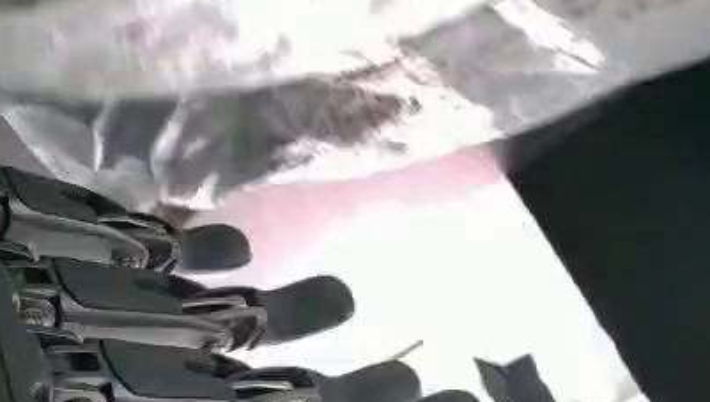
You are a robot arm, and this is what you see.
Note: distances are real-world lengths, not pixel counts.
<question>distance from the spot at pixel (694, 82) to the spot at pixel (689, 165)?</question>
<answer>36mm.</answer>
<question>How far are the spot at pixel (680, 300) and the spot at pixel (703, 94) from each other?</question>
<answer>84mm.</answer>
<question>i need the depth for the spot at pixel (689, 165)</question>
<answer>315mm.</answer>
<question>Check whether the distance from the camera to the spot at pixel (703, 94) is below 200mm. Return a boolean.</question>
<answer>False</answer>
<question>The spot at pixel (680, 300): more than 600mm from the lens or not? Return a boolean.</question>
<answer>False</answer>
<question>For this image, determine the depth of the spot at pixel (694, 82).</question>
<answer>321mm.</answer>
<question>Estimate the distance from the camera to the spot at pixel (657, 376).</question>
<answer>305mm.</answer>
